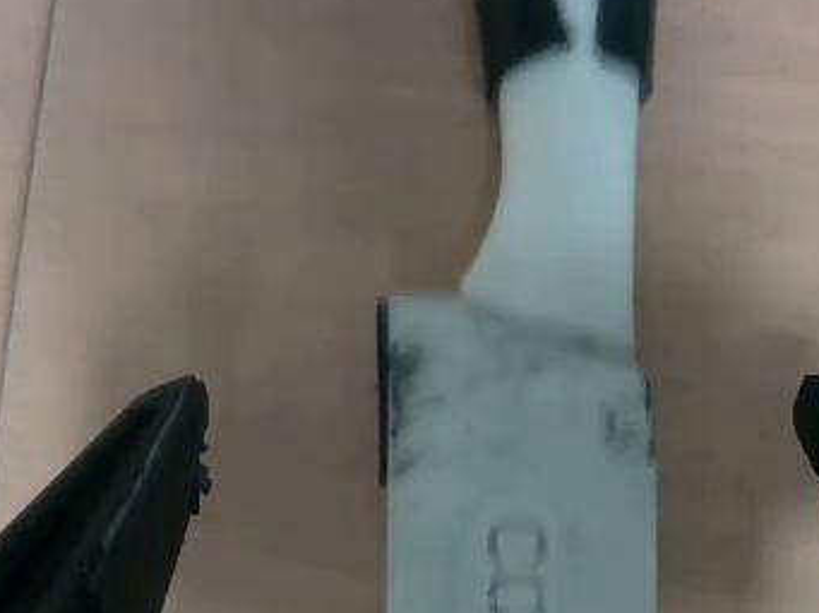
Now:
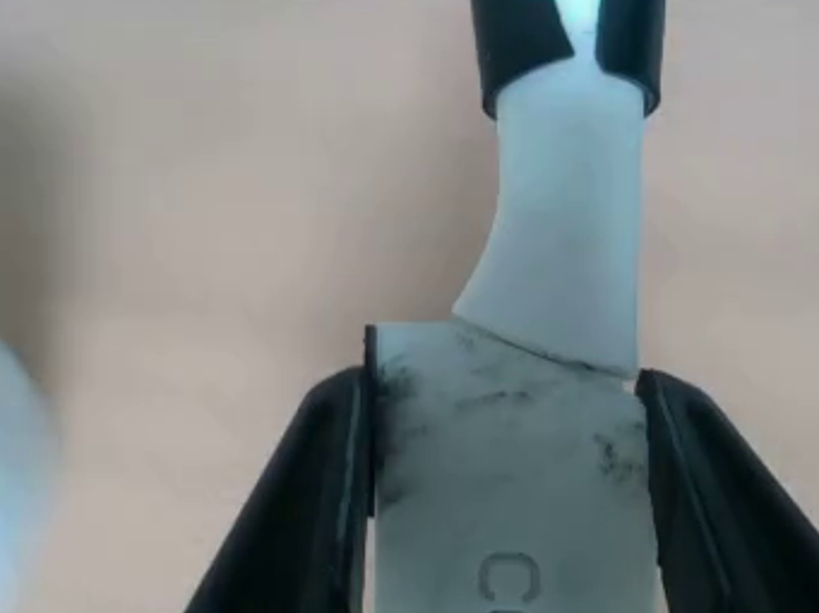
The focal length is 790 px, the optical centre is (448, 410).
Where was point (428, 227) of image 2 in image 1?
out of view
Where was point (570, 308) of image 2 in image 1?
moved
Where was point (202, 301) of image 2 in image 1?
out of view
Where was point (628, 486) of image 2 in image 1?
moved
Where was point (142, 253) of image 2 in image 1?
out of view
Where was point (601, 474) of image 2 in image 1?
moved
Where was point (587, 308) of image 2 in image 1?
moved
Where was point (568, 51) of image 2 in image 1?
moved
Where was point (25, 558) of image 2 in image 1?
out of view
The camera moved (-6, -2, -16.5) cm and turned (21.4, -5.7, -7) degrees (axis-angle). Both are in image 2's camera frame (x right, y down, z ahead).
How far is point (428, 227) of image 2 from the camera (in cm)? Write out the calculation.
Match in image 1: out of view, so can't triangulate
Depth ~ 38.9 cm
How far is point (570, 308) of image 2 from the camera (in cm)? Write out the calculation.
Match in image 1: it moved, so can't triangulate
Depth ~ 12.9 cm
